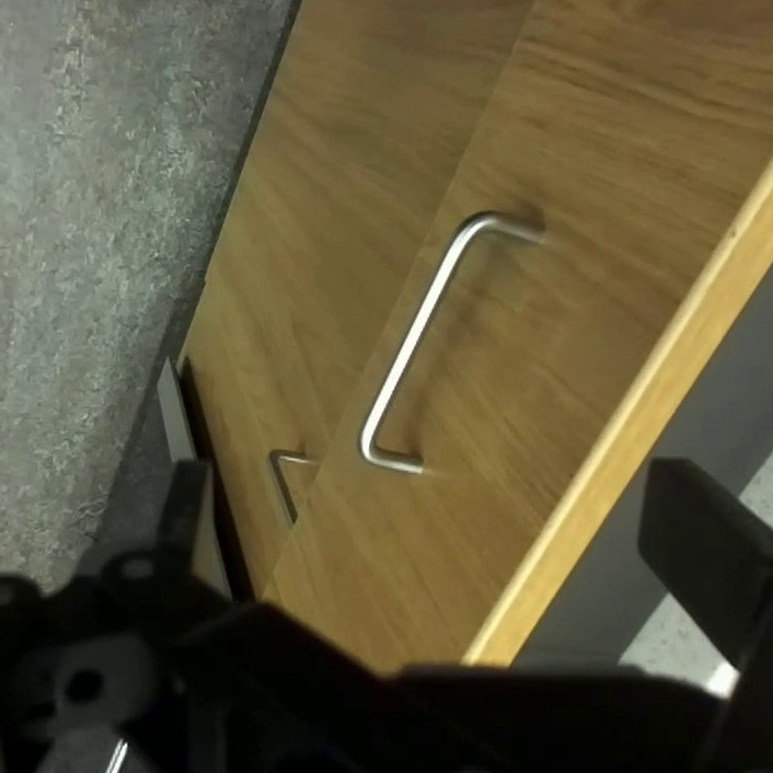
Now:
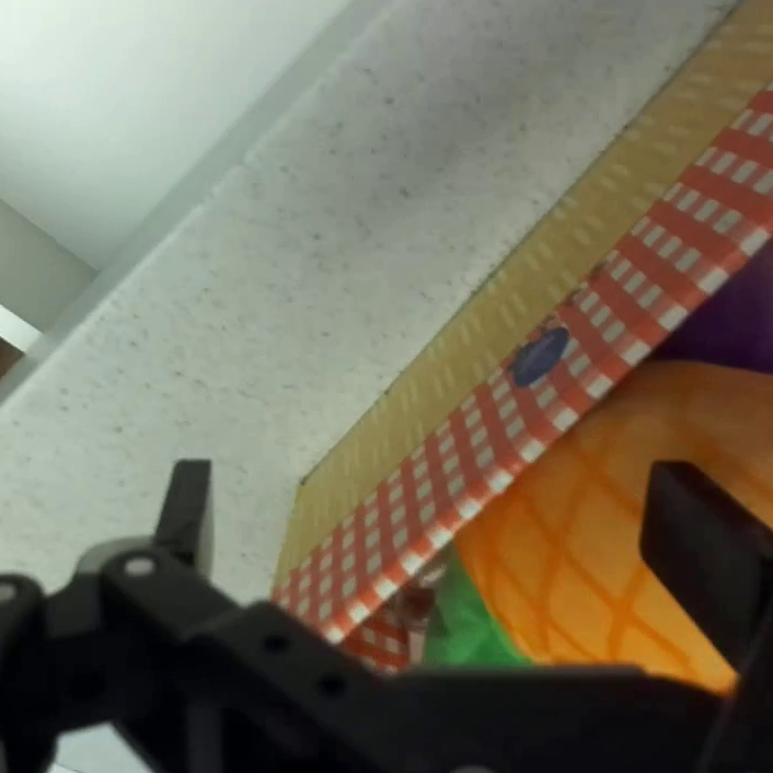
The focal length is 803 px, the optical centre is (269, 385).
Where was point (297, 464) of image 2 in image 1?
out of view
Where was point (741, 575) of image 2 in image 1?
on the gripper
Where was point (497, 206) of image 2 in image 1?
out of view
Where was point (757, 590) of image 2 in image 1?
on the gripper
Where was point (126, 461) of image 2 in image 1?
out of view
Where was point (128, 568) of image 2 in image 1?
on the gripper
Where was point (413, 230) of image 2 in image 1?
out of view
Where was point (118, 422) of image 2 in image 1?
out of view
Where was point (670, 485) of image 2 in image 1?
on the gripper
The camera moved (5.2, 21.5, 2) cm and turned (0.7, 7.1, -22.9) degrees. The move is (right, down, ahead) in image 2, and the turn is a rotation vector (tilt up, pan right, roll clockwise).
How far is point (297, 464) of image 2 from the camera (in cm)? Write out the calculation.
Match in image 1: out of view, so can't triangulate
Depth by eye ≈ 30.2 cm
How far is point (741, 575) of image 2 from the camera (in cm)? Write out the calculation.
Match in image 1: it moves with the camera, so can't triangulate
Depth by eye ≈ 12.7 cm
